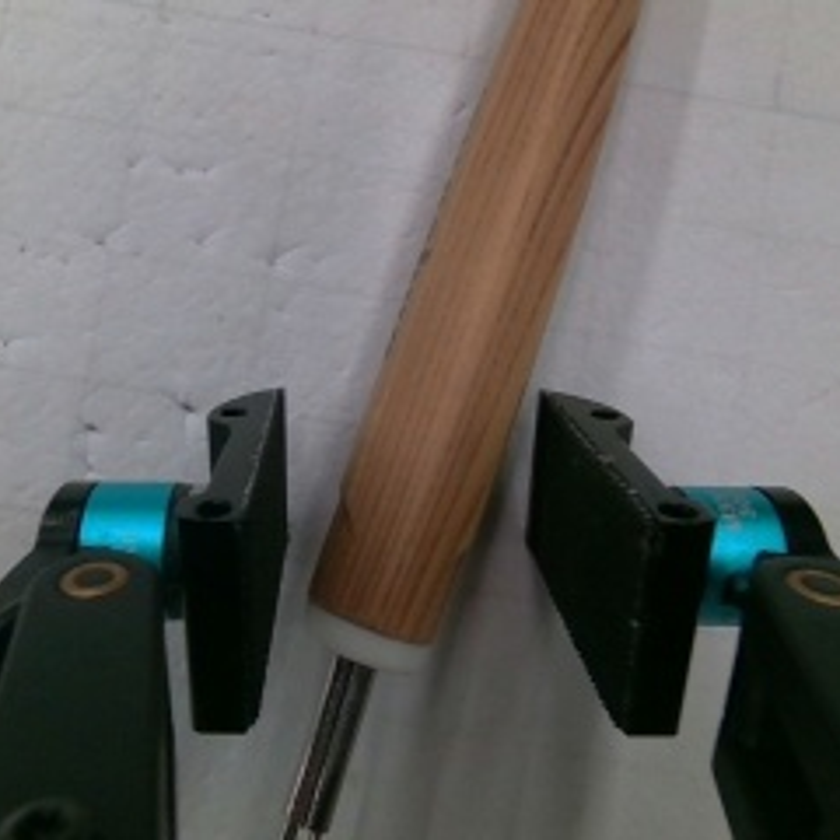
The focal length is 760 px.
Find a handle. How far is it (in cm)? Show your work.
Position in the image: (474, 330)
Edge pixels: (415, 286), (541, 330)
Span in pixels = √((541 - 415)² + (330 - 286)²) = 133 px
Real span ≈ 1.7 cm
Depth = focal length · real span / span in pixels = 760 · 1.7 / 133 = 9.7 cm
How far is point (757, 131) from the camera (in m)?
0.11
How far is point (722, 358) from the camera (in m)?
0.11
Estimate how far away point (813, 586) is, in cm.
6.7
